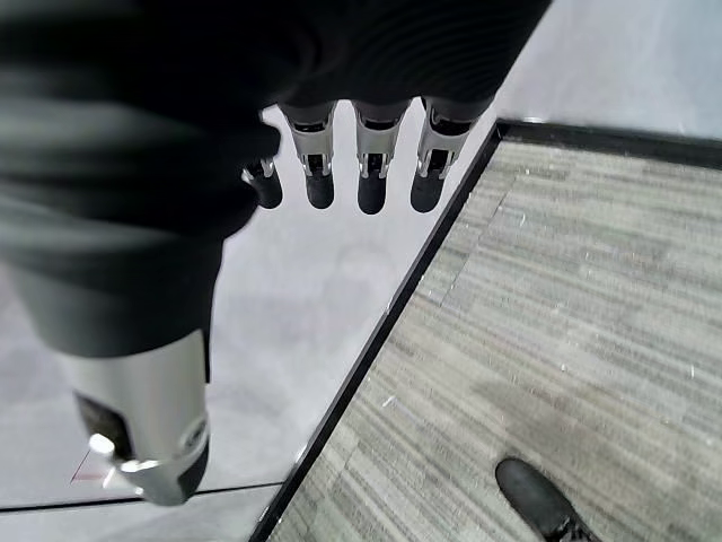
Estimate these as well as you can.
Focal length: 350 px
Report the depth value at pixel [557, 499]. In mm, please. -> Pixel [557, 499] sits about 509 millimetres away.
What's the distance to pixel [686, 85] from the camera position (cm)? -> Approximately 46.4 centimetres.
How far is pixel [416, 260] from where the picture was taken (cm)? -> About 75.9 centimetres from the camera.
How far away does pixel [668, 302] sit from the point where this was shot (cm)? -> Looks like 54.9 centimetres.
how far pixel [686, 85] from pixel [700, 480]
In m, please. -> Best guess: 0.518 metres.
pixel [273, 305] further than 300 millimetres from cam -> Yes.
